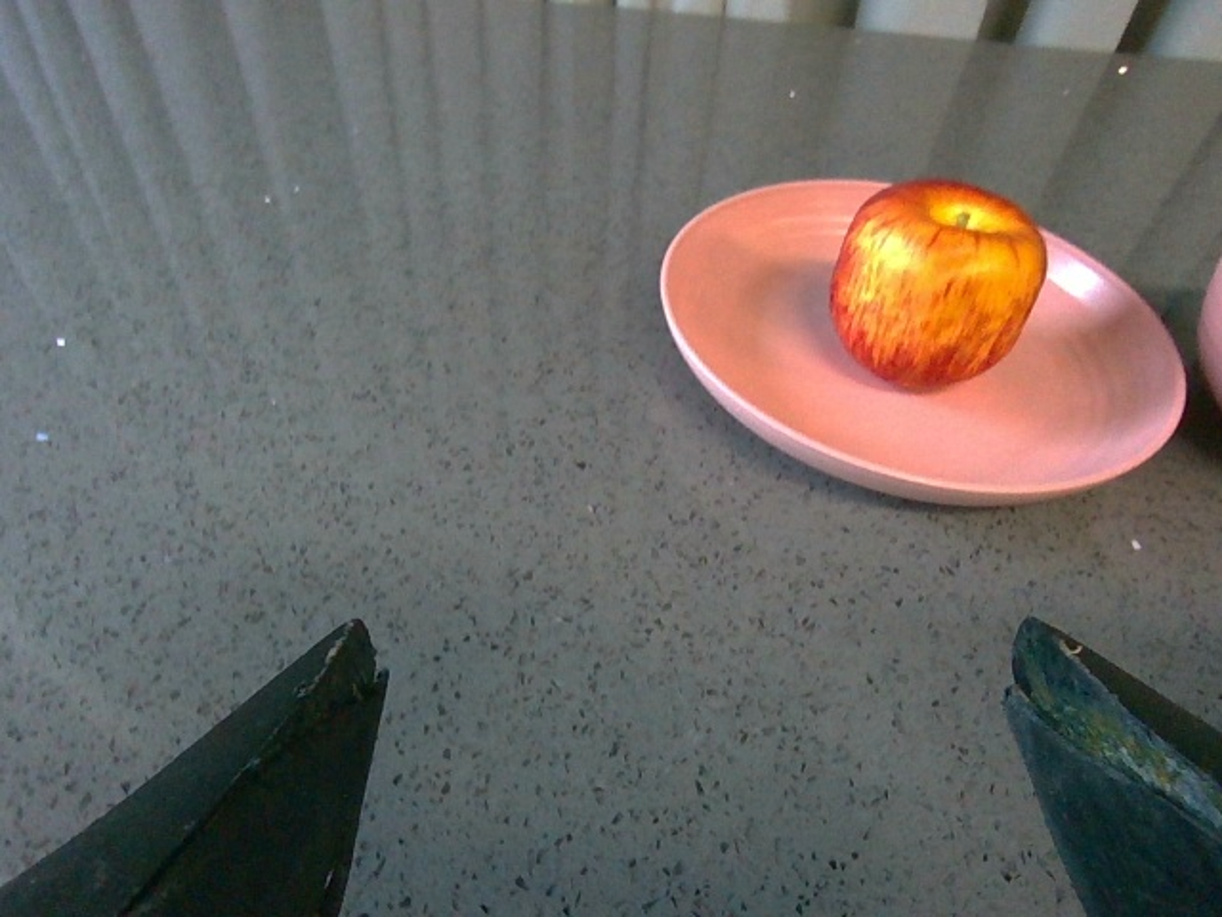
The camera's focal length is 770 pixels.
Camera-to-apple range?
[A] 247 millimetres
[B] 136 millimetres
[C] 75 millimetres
[A]
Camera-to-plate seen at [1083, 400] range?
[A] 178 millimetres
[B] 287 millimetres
[B]
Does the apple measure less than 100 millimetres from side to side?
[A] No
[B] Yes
[B]
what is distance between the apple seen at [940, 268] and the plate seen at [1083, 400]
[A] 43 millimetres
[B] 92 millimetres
[B]
